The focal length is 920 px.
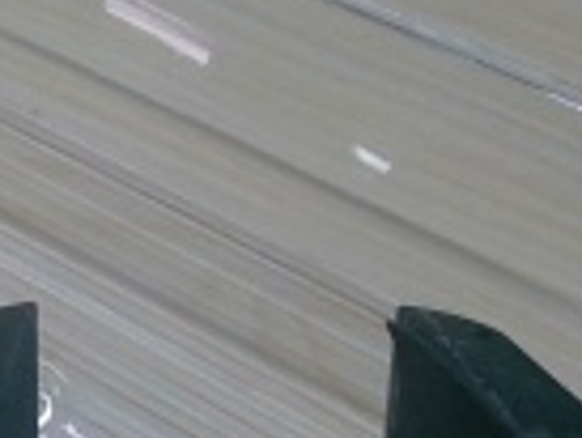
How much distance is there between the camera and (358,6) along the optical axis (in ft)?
1.127

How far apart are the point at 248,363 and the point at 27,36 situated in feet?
0.447

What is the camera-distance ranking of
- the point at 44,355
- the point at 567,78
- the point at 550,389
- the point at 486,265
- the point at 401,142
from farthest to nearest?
the point at 567,78
the point at 401,142
the point at 486,265
the point at 44,355
the point at 550,389

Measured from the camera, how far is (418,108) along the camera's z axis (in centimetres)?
31.1

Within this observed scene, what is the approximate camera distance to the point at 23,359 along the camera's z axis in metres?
0.090

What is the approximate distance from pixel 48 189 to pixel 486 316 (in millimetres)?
124

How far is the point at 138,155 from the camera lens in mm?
268

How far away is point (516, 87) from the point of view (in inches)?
13.02

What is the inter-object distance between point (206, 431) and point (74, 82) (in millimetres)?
125

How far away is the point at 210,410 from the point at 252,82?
0.404ft

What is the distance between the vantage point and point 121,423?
0.207 m

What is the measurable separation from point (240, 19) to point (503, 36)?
9.5cm

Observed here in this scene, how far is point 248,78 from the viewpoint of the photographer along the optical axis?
0.302 metres

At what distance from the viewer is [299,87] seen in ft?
1.003

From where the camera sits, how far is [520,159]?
30.6 centimetres

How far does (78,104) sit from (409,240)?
10.5 cm

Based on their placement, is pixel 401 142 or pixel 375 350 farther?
pixel 401 142

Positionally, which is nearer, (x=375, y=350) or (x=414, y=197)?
(x=375, y=350)

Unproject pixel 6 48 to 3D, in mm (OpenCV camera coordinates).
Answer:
(-90, -54, 287)

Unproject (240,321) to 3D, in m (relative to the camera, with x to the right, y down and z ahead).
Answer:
(-0.013, 0.026, 0.237)

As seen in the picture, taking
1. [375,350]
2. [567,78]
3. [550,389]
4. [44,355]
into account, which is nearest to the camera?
[550,389]

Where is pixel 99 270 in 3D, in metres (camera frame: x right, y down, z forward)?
(-0.050, 0.013, 0.236)
